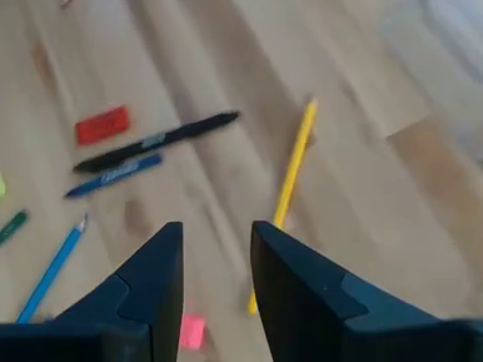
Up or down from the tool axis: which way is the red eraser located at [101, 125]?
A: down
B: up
A: down
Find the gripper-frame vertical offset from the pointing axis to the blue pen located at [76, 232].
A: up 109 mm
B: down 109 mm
B: down 109 mm
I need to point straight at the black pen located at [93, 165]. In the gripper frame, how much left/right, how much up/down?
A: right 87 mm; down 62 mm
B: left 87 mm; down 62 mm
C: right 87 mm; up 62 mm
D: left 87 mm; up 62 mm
B: left 87 mm; down 62 mm
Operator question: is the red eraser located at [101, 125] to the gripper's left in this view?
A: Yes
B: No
A: Yes
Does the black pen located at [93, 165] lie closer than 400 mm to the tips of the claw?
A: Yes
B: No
A: Yes
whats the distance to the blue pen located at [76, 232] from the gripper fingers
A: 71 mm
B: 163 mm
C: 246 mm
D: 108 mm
C: 246 mm
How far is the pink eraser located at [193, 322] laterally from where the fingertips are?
Left 3 mm.
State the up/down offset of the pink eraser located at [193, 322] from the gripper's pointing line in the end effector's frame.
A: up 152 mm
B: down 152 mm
B: down 152 mm
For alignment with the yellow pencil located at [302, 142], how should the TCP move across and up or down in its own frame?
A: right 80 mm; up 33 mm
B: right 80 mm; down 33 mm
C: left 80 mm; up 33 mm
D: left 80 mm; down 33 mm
B: right 80 mm; down 33 mm
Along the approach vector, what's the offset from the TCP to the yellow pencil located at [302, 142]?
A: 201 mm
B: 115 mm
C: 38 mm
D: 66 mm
A: 201 mm
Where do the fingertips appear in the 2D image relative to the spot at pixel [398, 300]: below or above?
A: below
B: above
B: above
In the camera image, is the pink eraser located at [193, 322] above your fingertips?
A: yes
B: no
B: no
